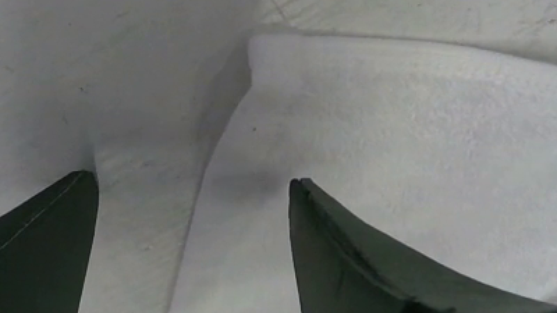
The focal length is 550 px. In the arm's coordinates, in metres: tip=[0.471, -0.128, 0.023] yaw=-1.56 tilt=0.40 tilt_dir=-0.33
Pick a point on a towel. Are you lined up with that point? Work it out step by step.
Towel: at (510, 167)
Where the gripper would land: (188, 175)
Error right in the picture ≈ 0.101 m
Error up in the picture ≈ -0.007 m
Picture right, in the arm's axes = (cos(yaw), sin(yaw)) = (cos(-1.56), sin(-1.56)) = (0.011, -1.000)
Picture up, in the arm's axes = (-sin(yaw), cos(yaw)) = (1.000, 0.011)
Move = error right × picture right + error up × picture up = 0.101 × (0.011, -1.000) + (-0.007) × (1.000, 0.011) = (-0.006, -0.101) m
Target = tip + move = (0.471, -0.128) + (-0.006, -0.101) = (0.465, -0.229) m
Distance to move = √((-0.006)² + (-0.101)²) = 0.101 m
Lined up (within 0.02 m)? 0.101 ≥ 0.02, so no
